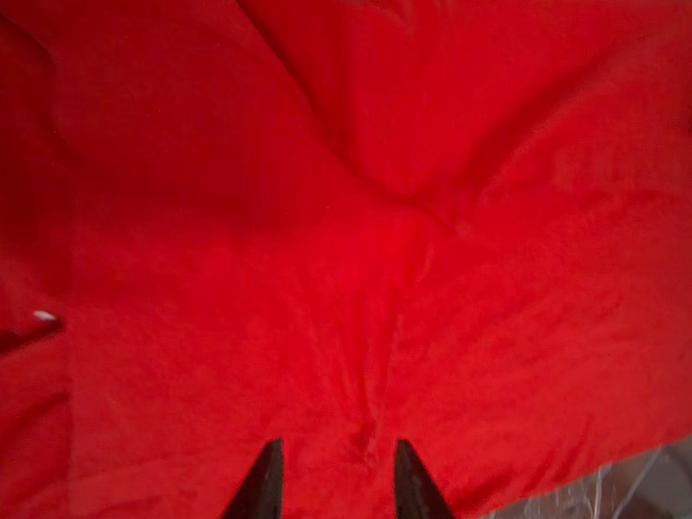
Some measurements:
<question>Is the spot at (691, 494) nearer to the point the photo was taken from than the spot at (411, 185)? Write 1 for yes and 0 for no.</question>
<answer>0</answer>
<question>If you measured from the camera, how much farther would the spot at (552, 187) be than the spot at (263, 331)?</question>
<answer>Just about 2.1 in.</answer>
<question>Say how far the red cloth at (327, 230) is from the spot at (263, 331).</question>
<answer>Roughly 2.5 in in a straight line.</answer>
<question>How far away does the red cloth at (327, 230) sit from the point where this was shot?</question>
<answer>7.4 in.</answer>
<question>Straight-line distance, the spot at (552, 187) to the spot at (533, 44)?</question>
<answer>It's about 3.4 in.</answer>
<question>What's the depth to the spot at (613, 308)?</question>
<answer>The depth is 11.2 in.</answer>
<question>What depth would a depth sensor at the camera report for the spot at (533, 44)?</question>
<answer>Roughly 8.4 in from the viewpoint.</answer>
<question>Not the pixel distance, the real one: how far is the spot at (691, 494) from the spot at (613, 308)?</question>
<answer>Around 11.6 in, point to point.</answer>
